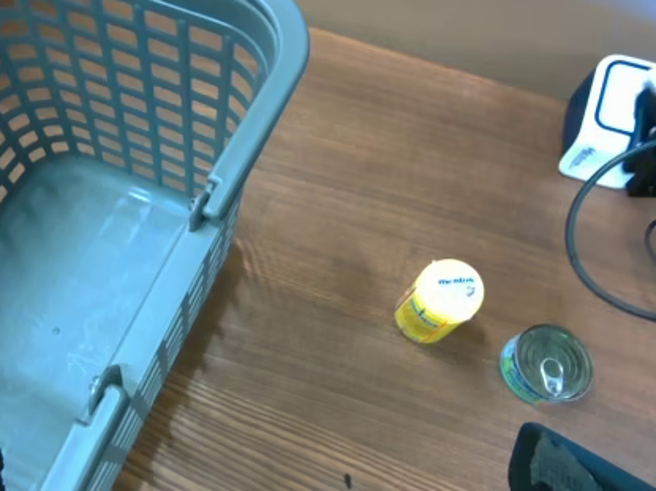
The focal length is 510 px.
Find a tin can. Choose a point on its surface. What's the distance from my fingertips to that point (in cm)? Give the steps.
Where the fingertips would meet: pixel (250, 452), depth ≈ 9.5 cm
Tin can: pixel (544, 356), depth ≈ 48.4 cm
Forward = object depth - fingertip depth = 48.4 - 9.5 = 38.9 cm
Right of the fingertips ≈ 27.6 cm
Down from the fingertips ≈ 4.7 cm
Straight-line distance = sqrt(forward^2 + right^2 + down^2) = sqrt(38.9^2 + 27.6^2 + 4.7^2) = 47.9 cm
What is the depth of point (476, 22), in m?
0.633
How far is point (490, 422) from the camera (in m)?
0.489
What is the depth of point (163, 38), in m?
0.371
